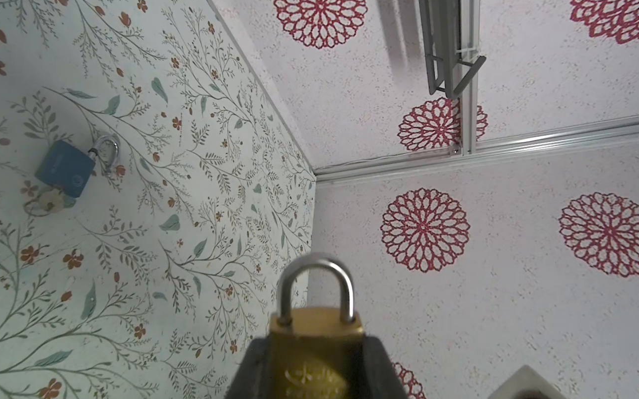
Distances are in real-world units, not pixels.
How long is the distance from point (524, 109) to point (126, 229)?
2.577 feet

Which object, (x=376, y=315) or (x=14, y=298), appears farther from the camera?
(x=376, y=315)

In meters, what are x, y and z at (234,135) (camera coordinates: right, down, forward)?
(-0.150, -0.106, 0.572)

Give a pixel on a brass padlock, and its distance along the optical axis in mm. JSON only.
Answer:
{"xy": [314, 373], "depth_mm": 81}

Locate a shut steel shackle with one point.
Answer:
[316, 278]

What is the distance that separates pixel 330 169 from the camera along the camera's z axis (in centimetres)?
97.1

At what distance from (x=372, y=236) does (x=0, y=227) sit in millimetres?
723

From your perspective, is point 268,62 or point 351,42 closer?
point 351,42

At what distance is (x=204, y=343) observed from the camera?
1.506ft

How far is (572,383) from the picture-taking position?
1.999 ft

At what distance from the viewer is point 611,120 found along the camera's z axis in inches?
28.47

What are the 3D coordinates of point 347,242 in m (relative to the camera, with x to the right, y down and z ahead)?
(0.071, 0.100, 0.884)

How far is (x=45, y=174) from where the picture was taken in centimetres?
27.6

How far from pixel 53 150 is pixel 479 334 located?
2.436ft

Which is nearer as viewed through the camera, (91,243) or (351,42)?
(91,243)

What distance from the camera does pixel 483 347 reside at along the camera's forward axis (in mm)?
682

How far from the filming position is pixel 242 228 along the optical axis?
0.57 m

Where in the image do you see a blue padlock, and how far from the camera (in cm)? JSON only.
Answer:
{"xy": [65, 170], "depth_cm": 28.8}

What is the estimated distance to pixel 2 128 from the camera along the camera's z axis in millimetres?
256

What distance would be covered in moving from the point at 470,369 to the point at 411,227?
29.8 cm
